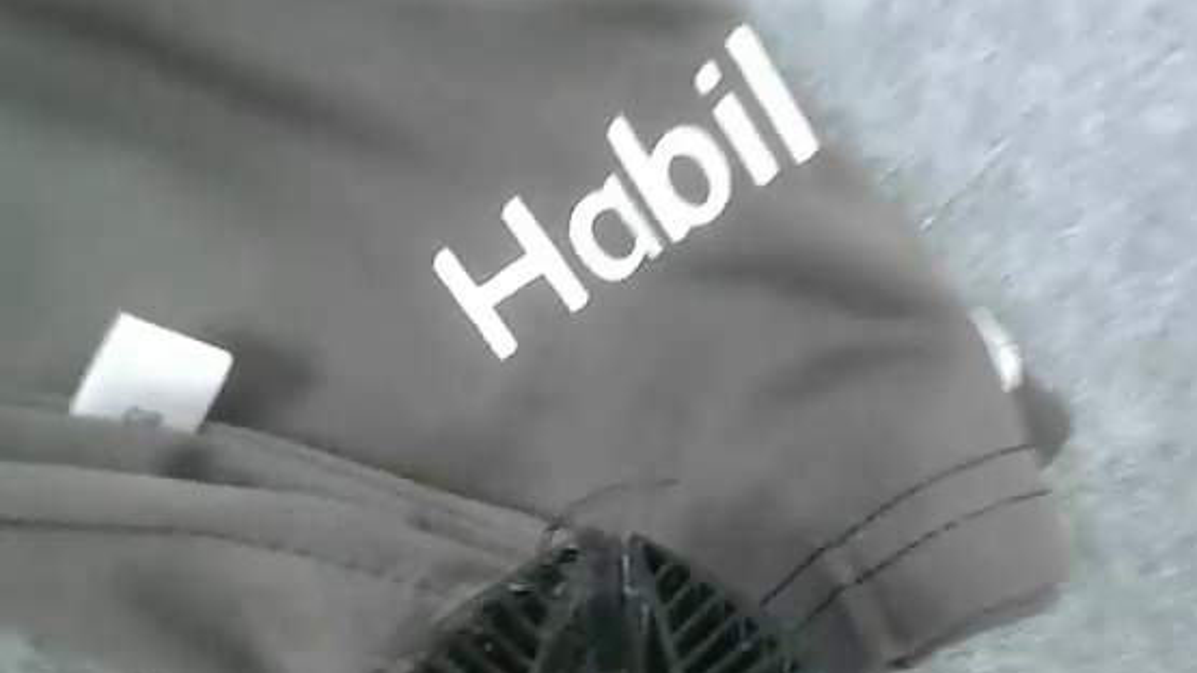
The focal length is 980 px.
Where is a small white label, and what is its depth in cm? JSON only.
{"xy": [152, 374], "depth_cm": 14.9}
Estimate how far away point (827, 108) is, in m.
0.159
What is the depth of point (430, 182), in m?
0.151
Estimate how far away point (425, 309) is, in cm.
15.3
